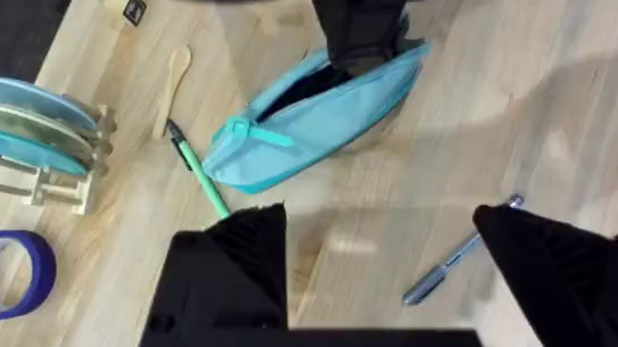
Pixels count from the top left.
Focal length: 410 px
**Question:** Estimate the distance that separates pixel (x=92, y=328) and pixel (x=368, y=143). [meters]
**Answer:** 0.354 m

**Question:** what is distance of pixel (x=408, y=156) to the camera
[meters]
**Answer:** 0.417 m

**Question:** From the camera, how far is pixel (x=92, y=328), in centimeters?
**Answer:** 43.2 cm

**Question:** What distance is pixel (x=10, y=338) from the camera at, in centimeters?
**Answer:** 44.4 cm

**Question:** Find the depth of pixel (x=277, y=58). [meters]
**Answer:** 0.457 m

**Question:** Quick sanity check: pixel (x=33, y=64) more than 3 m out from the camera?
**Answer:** no

